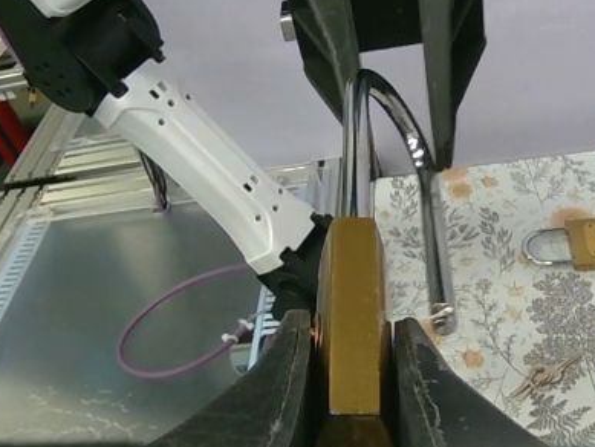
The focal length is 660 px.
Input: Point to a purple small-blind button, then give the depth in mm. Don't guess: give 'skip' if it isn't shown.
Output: skip
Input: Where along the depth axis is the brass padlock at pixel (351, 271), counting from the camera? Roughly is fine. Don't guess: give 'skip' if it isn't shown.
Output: 124 mm
